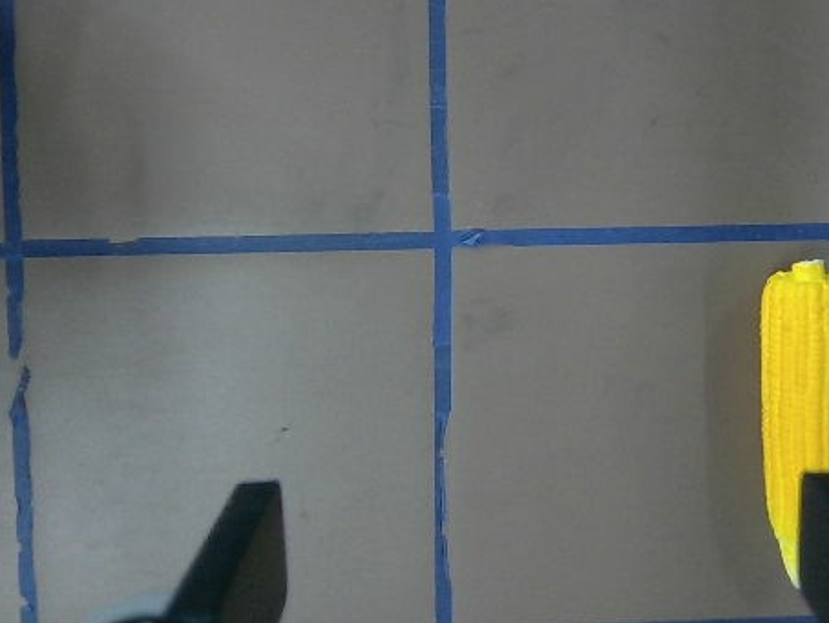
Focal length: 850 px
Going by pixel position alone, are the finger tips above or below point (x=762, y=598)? above
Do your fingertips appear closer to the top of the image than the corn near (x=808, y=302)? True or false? false
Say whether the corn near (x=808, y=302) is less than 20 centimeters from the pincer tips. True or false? false
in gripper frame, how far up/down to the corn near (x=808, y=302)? down: 3.3 centimeters
